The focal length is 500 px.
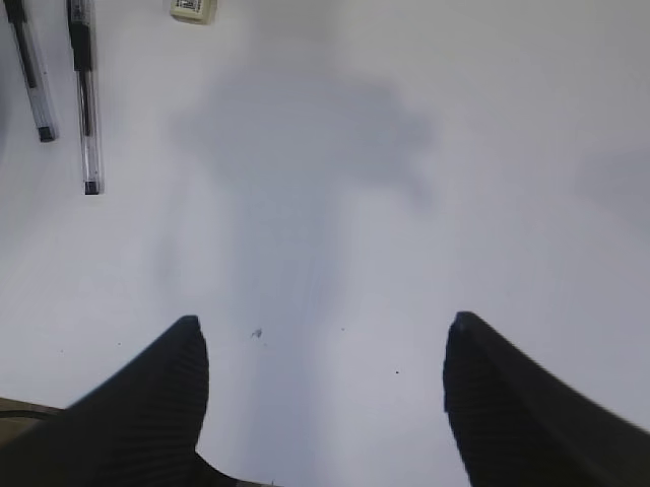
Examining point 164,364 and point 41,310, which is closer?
point 164,364

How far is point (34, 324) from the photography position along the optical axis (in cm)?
34.0

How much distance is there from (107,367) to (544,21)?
1.196 feet

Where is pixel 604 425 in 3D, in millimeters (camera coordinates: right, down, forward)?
(40, 29, 73)

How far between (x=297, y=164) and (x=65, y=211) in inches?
6.29

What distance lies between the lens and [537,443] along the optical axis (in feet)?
0.24

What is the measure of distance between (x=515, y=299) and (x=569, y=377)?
0.06 m

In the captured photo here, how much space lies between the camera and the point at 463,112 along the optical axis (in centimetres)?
32.2

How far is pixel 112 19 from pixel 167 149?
0.09m

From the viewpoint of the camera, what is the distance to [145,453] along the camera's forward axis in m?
0.08

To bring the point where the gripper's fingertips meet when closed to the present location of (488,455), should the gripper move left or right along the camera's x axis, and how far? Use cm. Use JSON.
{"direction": "right", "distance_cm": 3.1}

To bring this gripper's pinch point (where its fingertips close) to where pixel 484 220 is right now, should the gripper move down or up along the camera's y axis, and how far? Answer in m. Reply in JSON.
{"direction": "up", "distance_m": 0.028}

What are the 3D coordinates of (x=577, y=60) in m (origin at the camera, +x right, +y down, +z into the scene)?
(0.159, -0.104, 0.318)

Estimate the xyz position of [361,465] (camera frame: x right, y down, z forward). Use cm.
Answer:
(2.2, 15.7, 32.7)

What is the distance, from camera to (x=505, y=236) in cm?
32.0

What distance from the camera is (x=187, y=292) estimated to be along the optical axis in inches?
13.12

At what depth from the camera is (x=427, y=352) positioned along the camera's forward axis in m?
0.32

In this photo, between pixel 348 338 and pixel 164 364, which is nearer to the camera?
pixel 164 364

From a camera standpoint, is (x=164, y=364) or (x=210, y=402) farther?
(x=210, y=402)

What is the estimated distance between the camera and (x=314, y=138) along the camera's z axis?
1.076 feet

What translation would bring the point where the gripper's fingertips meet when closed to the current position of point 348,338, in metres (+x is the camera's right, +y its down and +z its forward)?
(0.015, 0.049, 0.205)

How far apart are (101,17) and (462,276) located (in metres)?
0.29

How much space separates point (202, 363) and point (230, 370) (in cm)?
23.1

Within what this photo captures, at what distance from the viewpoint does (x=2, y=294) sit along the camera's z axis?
1.121ft

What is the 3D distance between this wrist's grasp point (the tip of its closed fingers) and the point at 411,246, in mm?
211
